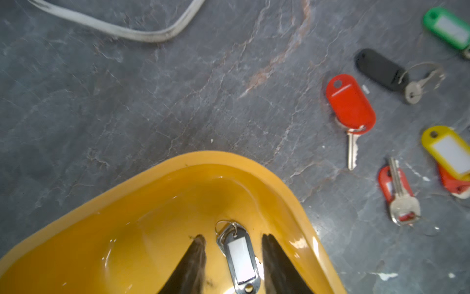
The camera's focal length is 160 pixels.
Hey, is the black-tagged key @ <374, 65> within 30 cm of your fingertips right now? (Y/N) Y
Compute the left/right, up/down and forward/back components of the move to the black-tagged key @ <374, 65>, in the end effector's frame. right by 12.5 cm / up by 8.3 cm / forward by 9.8 cm
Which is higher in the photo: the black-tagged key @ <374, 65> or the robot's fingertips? the black-tagged key @ <374, 65>
